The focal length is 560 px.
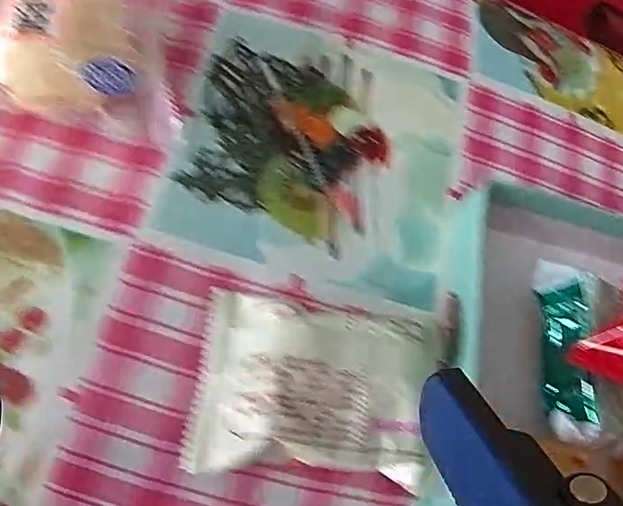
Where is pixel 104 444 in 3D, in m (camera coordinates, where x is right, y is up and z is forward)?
(-0.067, -0.065, 0.169)

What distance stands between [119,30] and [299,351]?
13.0 cm

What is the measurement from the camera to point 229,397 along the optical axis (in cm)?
17.8

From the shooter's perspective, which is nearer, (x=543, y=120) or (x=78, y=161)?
(x=78, y=161)

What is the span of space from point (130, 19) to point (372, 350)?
14.6 centimetres

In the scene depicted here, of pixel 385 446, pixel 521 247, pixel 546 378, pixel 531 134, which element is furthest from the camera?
pixel 531 134

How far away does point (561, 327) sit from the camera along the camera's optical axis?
0.19 meters

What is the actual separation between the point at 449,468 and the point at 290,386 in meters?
0.08

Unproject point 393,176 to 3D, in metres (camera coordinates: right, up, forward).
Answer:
(0.036, 0.032, 0.237)

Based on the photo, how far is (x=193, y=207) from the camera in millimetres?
210

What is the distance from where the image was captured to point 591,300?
191 mm

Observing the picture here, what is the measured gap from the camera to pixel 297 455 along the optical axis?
0.17 meters

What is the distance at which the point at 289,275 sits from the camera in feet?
0.69

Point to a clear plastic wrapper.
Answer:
(62, 51)

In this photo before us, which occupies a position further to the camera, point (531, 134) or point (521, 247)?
point (531, 134)

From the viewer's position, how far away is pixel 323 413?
17.4 cm

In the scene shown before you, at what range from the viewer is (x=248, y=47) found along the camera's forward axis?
0.24m

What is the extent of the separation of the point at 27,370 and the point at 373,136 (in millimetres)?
170
